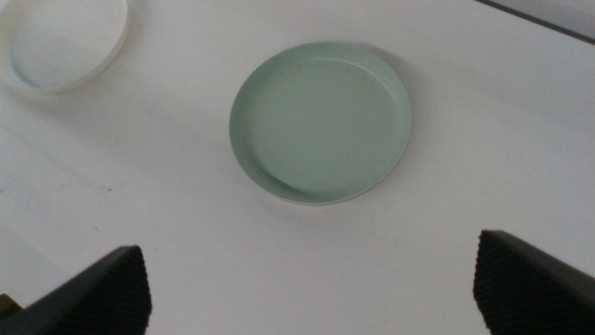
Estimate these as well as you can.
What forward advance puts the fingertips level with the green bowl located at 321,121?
Around 32.9cm forward.
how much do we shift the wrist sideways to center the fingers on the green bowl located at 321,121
Estimate: 1.8cm right.
